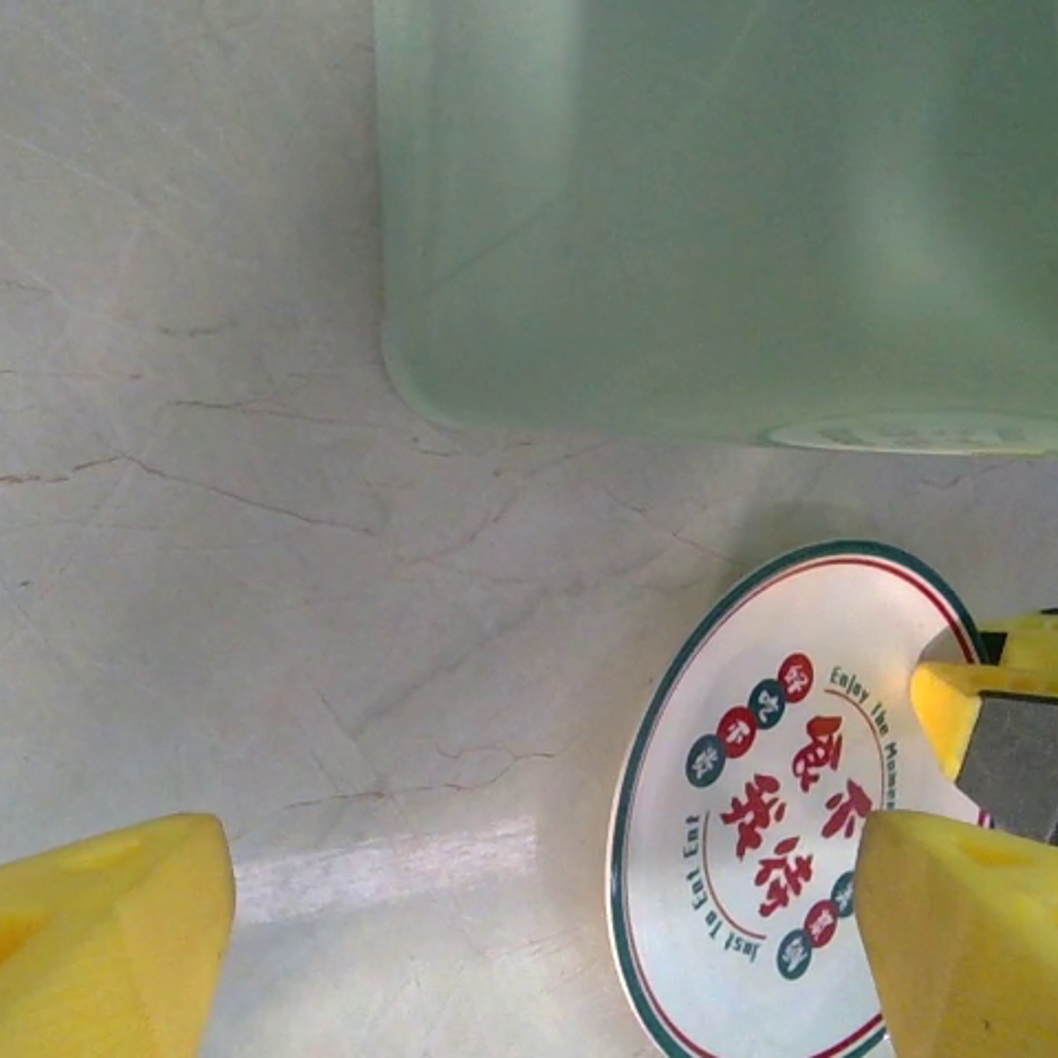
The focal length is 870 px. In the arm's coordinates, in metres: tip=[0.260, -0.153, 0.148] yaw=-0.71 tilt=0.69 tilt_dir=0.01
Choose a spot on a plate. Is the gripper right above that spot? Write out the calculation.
Plate: at (781, 732)
Going straight down, the gripper lands at: (251, 675)
Gap right in the image ~ 0.170 m
Gap up in the image ~ -0.036 m
Image right, in the arm's axes = (cos(yaw), sin(yaw)) = (cos(-0.71), sin(-0.71)) = (0.758, -0.652)
Image up, in the arm's axes = (-sin(yaw), cos(yaw)) = (0.652, 0.758)
Move = gap right * image right + gap up * image up = 0.170 * (0.758, -0.652) + (-0.036) * (0.652, 0.758) = (0.105, -0.138) m
Target = tip + move = (0.260, -0.153) + (0.105, -0.138) = (0.365, -0.291) m
Distance to move = sqrt(0.105**2 + (-0.138)**2) = 0.173 m
Lined up (within 0.02 m)? 0.173 >= 0.02, so no
